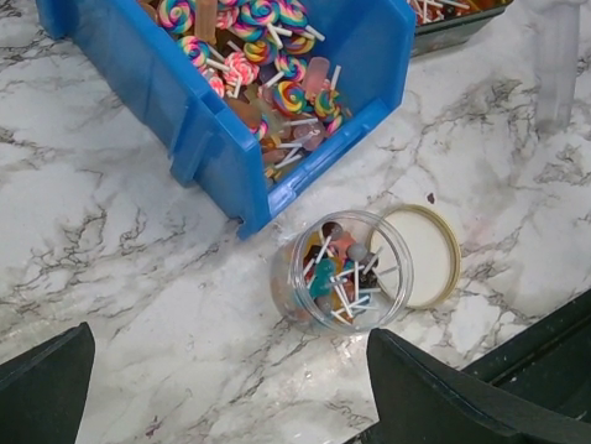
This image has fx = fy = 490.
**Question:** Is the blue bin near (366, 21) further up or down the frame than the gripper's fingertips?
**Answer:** Up.

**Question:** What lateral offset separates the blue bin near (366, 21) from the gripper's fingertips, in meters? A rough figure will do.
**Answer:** 0.08 meters to the right.

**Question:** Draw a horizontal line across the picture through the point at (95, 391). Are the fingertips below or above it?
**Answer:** Above.

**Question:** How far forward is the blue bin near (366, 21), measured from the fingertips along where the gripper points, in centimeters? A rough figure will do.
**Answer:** 24 centimeters.

